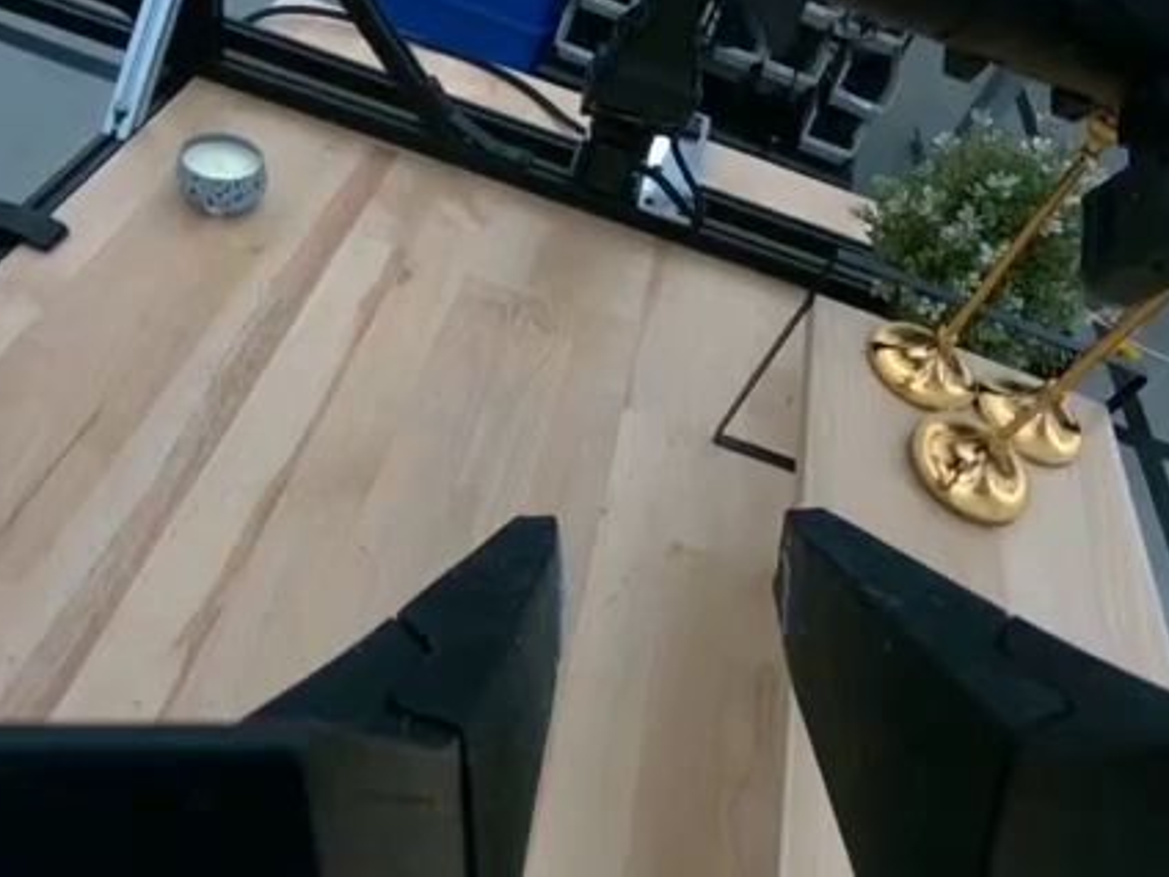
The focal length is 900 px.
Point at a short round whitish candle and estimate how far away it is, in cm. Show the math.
Position in the image: (221, 169)
Edge pixels: (177, 175), (266, 175)
Size in the image = 266 - 177 = 89 px
Physical size ~ 6.0 cm
Distance from the camera = focal length * physical size / size in the image = 900 * 6.0 / 89 = 60.7 cm
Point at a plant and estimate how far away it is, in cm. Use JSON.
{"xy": [949, 210], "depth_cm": 61.8}
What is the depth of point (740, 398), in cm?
66.9
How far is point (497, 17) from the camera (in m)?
2.299
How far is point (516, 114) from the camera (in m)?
0.852
